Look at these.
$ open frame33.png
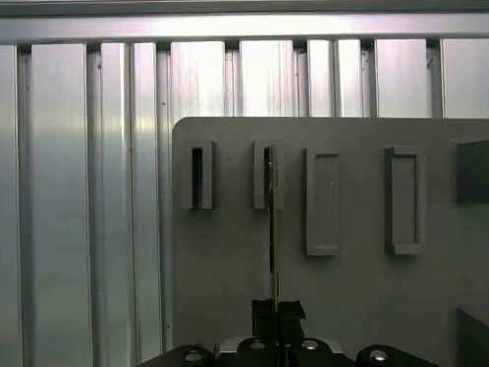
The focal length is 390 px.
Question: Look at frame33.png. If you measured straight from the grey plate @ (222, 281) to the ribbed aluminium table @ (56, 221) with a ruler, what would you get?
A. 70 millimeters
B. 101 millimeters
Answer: B

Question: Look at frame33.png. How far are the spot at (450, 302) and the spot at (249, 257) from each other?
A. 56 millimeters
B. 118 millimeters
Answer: B

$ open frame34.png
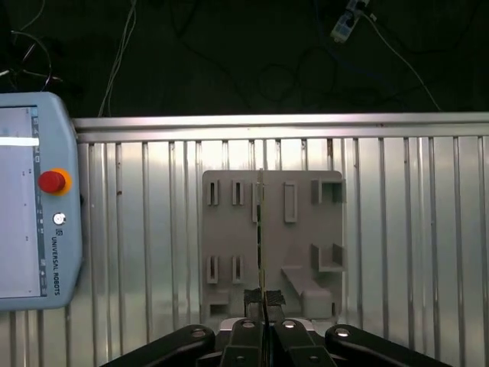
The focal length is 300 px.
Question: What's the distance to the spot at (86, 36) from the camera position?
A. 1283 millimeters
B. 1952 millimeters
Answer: A

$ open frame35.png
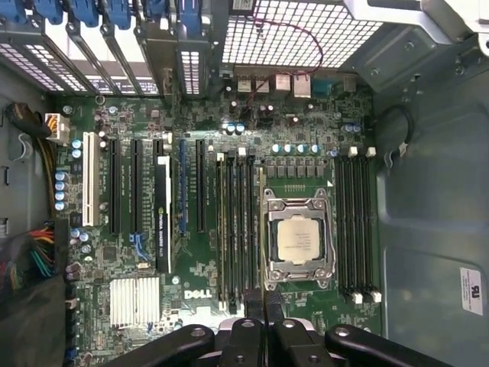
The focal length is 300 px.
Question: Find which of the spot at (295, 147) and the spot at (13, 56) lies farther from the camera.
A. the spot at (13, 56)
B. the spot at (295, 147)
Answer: B

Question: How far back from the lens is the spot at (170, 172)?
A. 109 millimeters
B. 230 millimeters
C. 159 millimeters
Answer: B

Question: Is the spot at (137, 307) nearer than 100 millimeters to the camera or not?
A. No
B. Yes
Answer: A

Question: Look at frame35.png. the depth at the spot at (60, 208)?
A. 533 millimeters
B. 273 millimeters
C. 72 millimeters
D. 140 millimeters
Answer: B

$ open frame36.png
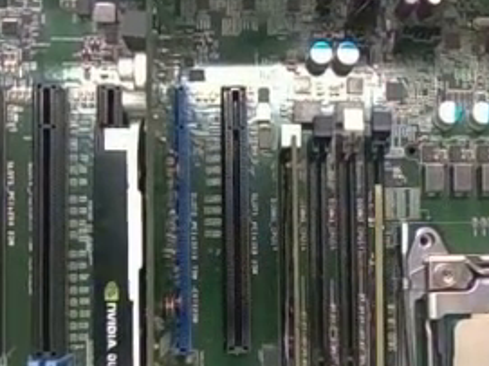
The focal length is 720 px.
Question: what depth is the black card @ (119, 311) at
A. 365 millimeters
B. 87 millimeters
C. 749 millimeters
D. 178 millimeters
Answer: D

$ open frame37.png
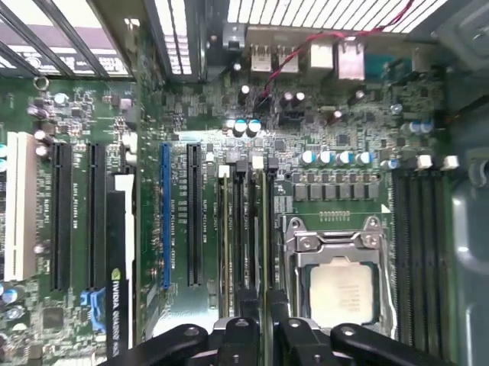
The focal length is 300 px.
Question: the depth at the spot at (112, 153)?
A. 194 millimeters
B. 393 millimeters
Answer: A

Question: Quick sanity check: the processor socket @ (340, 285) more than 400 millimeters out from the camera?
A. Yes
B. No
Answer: B

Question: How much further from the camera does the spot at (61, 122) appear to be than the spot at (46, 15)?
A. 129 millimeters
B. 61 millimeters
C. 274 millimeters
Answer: B

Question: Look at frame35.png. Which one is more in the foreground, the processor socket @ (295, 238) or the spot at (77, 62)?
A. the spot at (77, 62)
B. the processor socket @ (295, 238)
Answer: A

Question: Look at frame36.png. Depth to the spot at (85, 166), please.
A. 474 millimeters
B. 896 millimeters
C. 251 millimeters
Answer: C

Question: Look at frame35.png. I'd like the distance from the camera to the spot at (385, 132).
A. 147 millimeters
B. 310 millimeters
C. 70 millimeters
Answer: B

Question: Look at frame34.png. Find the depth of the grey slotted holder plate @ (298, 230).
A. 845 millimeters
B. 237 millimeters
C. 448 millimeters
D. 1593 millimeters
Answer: C

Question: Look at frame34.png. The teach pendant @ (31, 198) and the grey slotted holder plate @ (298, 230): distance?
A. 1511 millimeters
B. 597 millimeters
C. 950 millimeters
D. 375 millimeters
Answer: D

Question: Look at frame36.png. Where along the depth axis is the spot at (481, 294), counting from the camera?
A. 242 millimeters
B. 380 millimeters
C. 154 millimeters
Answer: A

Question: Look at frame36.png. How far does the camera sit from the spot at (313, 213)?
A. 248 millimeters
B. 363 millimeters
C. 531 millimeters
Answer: A

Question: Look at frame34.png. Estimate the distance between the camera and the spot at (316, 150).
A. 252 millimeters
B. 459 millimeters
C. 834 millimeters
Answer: B

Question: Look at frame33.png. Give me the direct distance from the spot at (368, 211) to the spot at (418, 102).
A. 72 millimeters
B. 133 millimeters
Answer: A

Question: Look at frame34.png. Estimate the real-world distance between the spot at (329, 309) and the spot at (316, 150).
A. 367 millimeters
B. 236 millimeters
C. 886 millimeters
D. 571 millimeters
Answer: B

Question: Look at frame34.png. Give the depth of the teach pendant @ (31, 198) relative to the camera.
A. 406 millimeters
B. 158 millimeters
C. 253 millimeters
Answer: A

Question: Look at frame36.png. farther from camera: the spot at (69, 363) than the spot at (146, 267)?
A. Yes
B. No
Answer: A

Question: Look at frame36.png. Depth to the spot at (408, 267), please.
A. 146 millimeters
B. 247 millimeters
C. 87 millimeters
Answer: B

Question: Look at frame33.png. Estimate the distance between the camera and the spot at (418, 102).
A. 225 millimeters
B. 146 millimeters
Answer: A

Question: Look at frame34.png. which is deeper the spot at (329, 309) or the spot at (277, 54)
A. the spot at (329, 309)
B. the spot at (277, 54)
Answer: B

